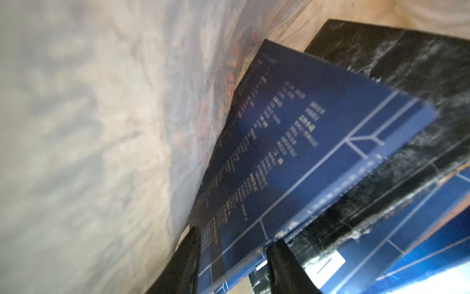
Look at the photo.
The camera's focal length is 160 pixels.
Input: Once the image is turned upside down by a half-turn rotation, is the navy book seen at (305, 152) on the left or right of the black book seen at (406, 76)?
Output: right
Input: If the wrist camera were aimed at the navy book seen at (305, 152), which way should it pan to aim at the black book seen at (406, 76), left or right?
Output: right
